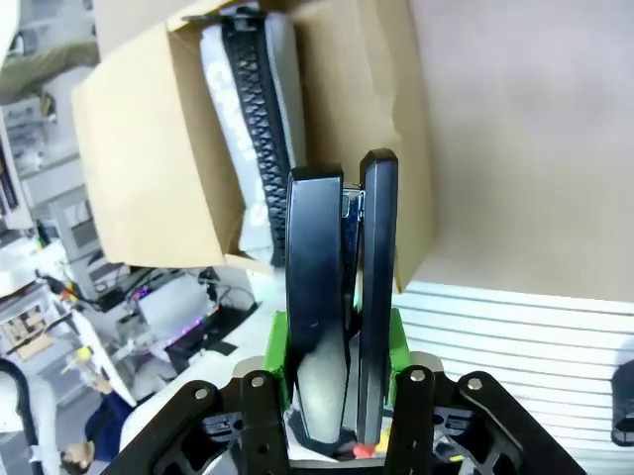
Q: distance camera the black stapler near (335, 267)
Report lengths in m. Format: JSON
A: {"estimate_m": 0.110}
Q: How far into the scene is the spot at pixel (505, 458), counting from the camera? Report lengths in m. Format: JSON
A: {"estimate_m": 0.079}
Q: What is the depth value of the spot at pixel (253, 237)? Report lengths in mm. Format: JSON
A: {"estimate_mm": 308}
